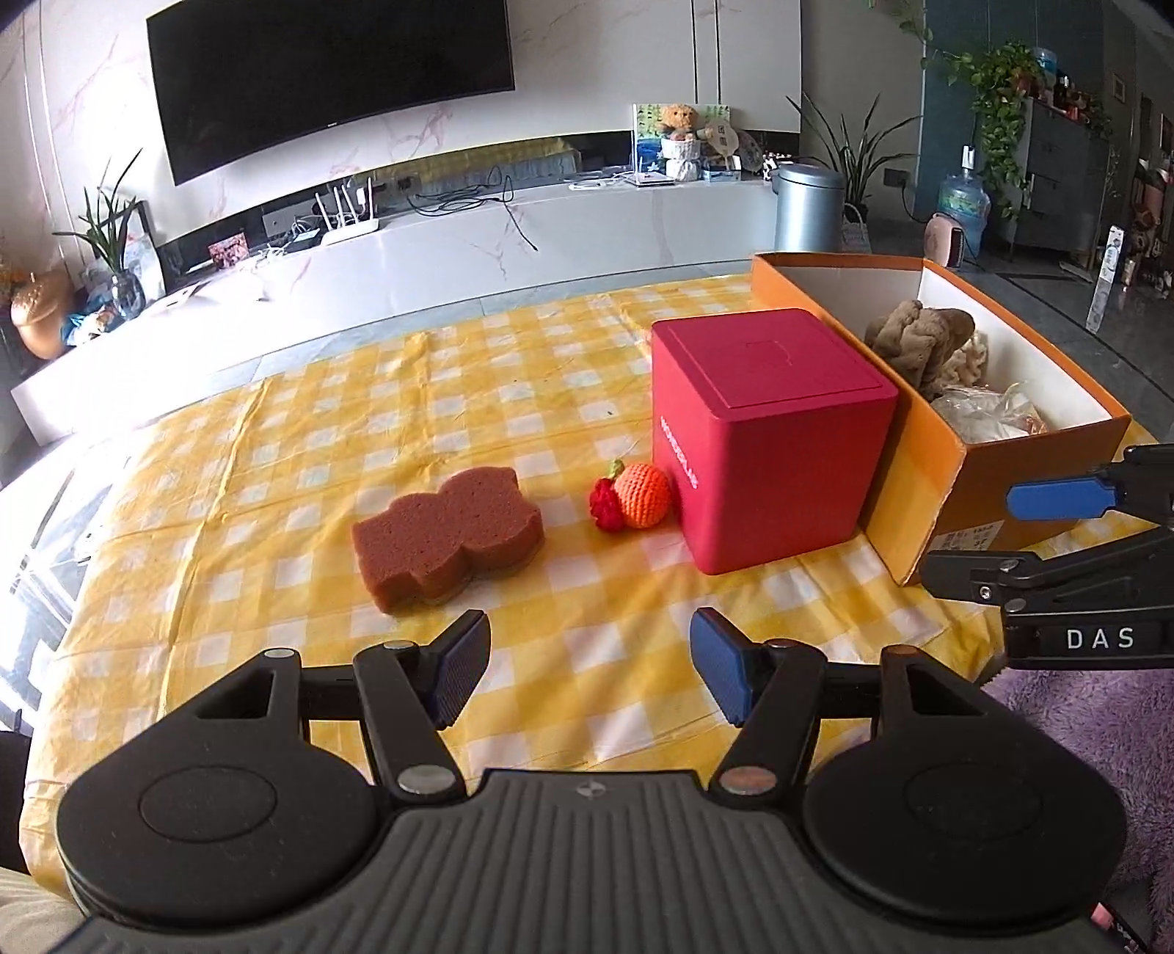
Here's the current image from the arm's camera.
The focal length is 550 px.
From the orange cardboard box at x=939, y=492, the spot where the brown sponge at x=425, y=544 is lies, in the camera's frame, 290 millimetres to the left, 32 millimetres down and 63 millimetres forward.
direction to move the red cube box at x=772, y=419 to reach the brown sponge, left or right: left
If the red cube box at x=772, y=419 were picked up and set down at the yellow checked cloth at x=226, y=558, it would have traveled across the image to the left.
